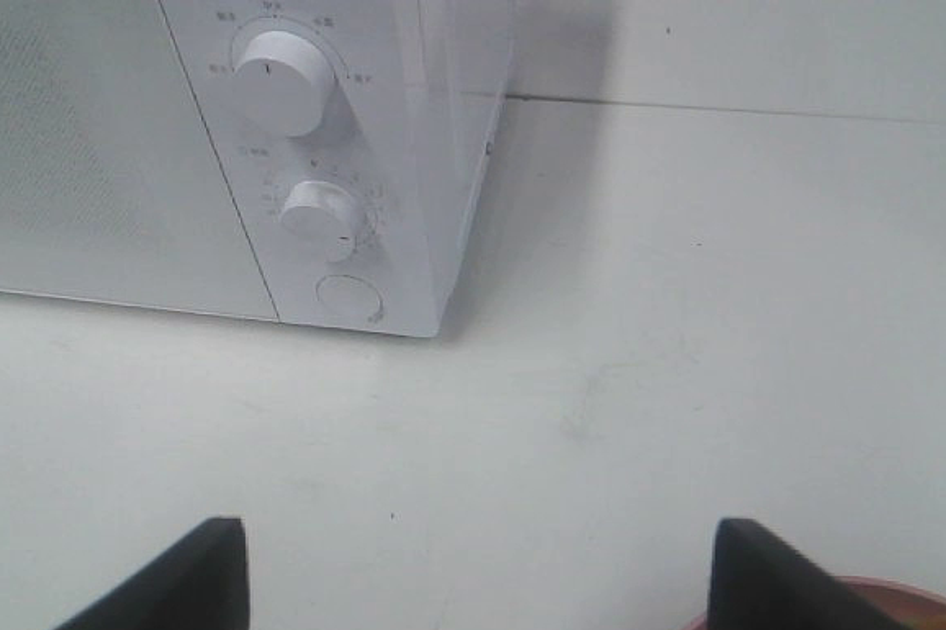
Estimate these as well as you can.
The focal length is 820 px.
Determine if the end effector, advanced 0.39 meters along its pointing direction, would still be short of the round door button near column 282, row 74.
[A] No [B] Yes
A
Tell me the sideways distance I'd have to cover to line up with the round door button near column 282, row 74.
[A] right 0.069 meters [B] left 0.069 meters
B
